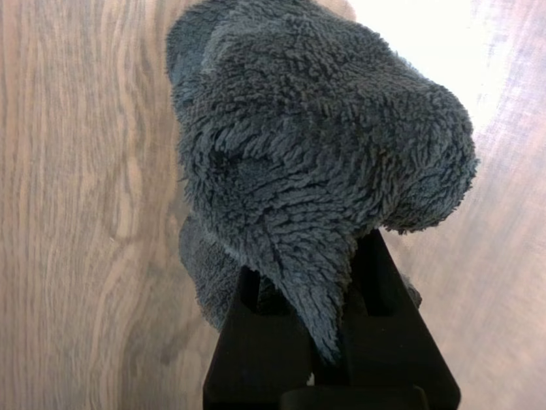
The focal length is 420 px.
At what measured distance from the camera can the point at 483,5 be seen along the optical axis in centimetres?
26.5

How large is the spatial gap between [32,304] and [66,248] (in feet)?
0.24

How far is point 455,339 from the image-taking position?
35.9cm

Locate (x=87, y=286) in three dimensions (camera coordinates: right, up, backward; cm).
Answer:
(-16.3, -7.1, -36.6)

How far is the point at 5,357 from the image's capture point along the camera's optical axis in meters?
0.41

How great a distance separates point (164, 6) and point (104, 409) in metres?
0.38

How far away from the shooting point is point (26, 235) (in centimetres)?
35.2

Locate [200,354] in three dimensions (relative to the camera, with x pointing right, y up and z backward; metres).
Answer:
(-0.067, -0.134, -0.384)

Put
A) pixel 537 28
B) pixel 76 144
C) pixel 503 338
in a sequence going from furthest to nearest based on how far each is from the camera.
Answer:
pixel 503 338 > pixel 76 144 > pixel 537 28

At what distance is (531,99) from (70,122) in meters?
0.33

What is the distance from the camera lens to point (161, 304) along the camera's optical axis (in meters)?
0.37

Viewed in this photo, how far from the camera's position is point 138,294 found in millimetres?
365

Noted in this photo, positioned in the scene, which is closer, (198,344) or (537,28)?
(537,28)

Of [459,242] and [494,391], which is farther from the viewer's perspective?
[494,391]

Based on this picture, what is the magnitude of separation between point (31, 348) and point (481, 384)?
416 mm

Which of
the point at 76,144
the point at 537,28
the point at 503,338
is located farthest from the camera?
the point at 503,338

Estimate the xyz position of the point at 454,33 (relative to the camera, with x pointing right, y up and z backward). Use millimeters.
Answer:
(118, 113, -273)

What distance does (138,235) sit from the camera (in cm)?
34.3

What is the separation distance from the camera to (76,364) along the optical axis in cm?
40.1

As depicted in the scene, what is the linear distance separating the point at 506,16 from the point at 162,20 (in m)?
0.23

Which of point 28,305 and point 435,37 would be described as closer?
point 435,37

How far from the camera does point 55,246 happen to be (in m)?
0.35

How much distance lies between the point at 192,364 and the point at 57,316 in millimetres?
131
